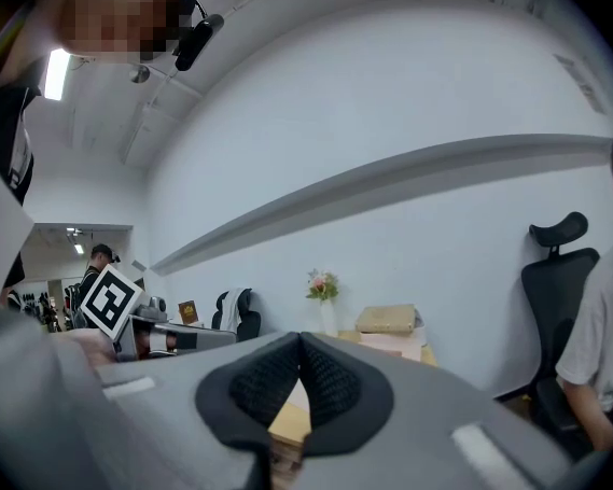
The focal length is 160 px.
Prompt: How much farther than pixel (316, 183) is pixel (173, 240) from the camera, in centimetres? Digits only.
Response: 65.0

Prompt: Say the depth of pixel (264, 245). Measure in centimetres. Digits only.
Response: 106.5

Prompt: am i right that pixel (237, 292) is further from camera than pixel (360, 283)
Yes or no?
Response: yes

